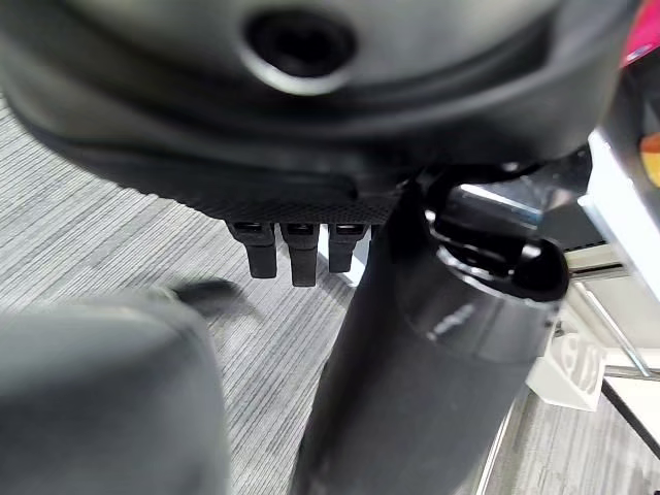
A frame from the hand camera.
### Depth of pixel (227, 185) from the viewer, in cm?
Approximately 6.9 centimetres.

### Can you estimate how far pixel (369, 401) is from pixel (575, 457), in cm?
Best guess: 148.1 centimetres.

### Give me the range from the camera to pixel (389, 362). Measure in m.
Approximately 0.068 metres.

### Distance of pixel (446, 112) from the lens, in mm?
56 millimetres from the camera.

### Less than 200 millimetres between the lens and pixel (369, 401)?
yes

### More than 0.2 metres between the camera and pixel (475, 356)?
no

